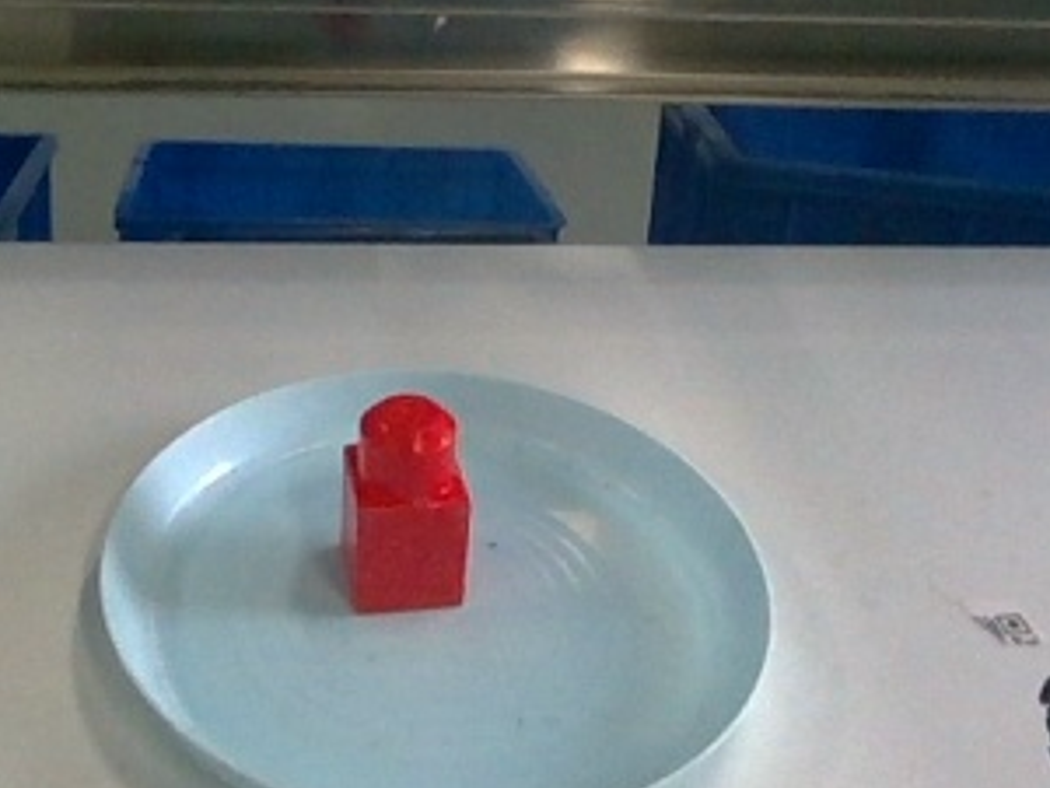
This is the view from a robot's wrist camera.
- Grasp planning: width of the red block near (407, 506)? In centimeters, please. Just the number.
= 3.2
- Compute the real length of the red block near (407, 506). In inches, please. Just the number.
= 2.4
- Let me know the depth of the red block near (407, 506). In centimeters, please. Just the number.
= 37.3
